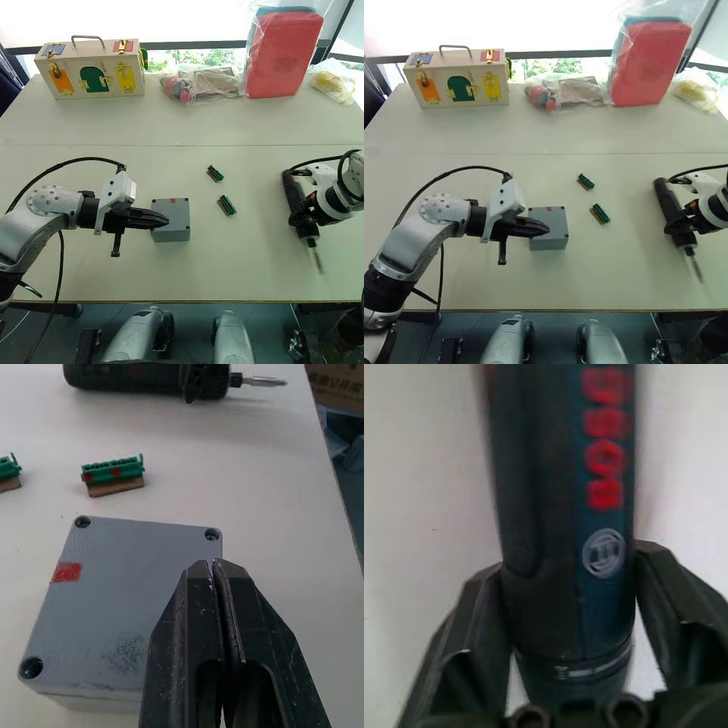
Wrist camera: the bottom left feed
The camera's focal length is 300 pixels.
For the lid at pixel 121,606 versus pixel 344,595, the deeper object is pixel 344,595.
For pixel 76,630 versus pixel 226,394, the deeper object is pixel 226,394.
For pixel 36,660 versus pixel 202,405, the deeper object is pixel 202,405.
Pixel 197,501 appears at a camera distance of 23 cm.
As the crow flies, pixel 226,394 to the lid at pixel 121,606 is 30 cm.
Along the camera's viewing axis, pixel 184,496 is 24 cm out.
